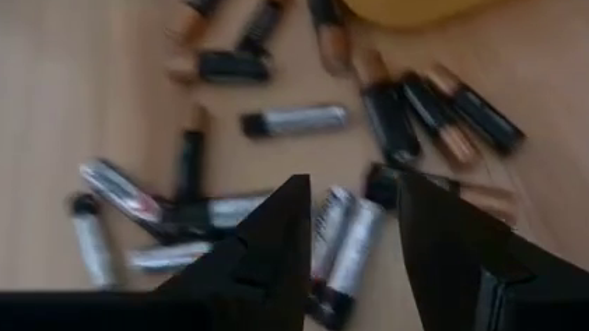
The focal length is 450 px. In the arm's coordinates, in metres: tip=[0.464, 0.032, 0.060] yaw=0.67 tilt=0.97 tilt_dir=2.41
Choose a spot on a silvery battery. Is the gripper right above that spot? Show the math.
Silvery battery: pixel (346, 278)
Going straight down, the gripper lands at: (375, 259)
Gap right in the image ≈ -0.009 m
Gap up in the image ≈ -0.007 m
Image right, in the arm's axes = (cos(yaw), sin(yaw)) = (cos(0.67), sin(0.67)) = (0.784, 0.621)
Image up, in the arm's axes = (-sin(yaw), cos(yaw)) = (-0.621, 0.784)
Move = gap right * image right + gap up * image up = -0.009 * (0.784, 0.621) + (-0.007) * (-0.621, 0.784) = (-0.003, -0.011) m
Goal = tip + move = (0.464, 0.032) + (-0.003, -0.011) = (0.461, 0.021) m
Distance to move = sqrt((-0.003)^2 + (-0.011)^2) = 0.011 m
Lined up (within 0.02 m)? 0.011 < 0.02, so yes
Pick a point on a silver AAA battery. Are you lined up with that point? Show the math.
Silver AAA battery: pixel (321, 118)
Going straight down, the gripper lands at: (375, 259)
Gap right in the image ≈ -0.016 m
Gap up in the image ≈ 0.054 m
Image right, in the arm's axes = (cos(yaw), sin(yaw)) = (cos(0.67), sin(0.67)) = (0.784, 0.621)
Image up, in the arm's axes = (-sin(yaw), cos(yaw)) = (-0.621, 0.784)
Move = gap right * image right + gap up * image up = -0.016 * (0.784, 0.621) + 0.054 * (-0.621, 0.784) = (-0.046, 0.032) m
Goal = tip + move = (0.464, 0.032) + (-0.046, 0.032) = (0.418, 0.064) m
Distance to move = sqrt((-0.046)^2 + 0.032^2) = 0.056 m
Lined up (within 0.02 m)? 0.056 >= 0.02, so no
